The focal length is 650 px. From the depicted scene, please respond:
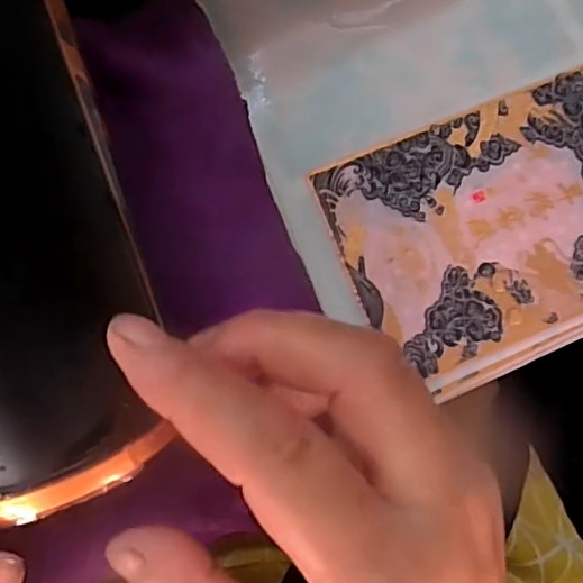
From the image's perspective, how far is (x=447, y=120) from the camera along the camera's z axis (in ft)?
0.89

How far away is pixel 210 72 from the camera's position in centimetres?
23.3

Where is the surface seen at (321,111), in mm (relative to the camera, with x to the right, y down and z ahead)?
(13, -73, 269)

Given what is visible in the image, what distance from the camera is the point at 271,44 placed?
26.8cm

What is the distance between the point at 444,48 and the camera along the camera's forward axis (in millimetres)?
273

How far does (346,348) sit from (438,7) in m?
0.19

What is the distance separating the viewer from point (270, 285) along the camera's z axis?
223 mm

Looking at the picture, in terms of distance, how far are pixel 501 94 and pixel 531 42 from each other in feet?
0.09

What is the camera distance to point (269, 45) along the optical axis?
0.878 ft

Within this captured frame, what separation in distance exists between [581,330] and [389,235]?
0.09 metres

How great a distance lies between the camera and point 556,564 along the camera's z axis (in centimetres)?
34.8

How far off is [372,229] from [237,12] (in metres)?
0.10

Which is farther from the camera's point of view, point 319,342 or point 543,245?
point 543,245

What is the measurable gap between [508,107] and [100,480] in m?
0.21

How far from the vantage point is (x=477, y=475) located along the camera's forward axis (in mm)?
170

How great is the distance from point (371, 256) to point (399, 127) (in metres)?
0.06

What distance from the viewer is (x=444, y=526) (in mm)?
154

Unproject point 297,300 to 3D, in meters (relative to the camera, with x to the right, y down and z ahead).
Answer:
(0.002, 0.003, 0.229)

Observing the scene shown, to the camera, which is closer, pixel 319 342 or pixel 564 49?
pixel 319 342

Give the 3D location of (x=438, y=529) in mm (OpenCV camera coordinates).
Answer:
(35, 57, 152)

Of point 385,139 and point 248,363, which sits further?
point 385,139
